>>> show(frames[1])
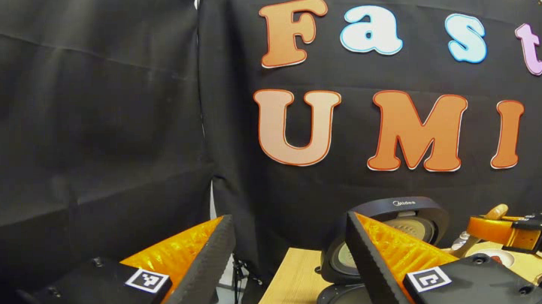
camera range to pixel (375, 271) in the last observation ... 3.8in
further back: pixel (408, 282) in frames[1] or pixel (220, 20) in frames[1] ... Pixel (220, 20) in frames[1]
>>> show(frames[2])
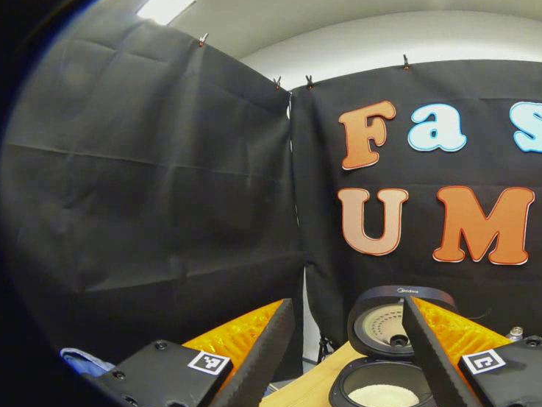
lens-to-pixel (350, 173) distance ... 38.0in
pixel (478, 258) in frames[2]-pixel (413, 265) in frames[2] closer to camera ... Pixel (478, 258) in frames[2]
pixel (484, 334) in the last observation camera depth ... 2.4in
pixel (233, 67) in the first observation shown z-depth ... 36.6in
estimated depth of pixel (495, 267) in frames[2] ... 19.3in
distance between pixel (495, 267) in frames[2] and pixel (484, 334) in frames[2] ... 30.9in
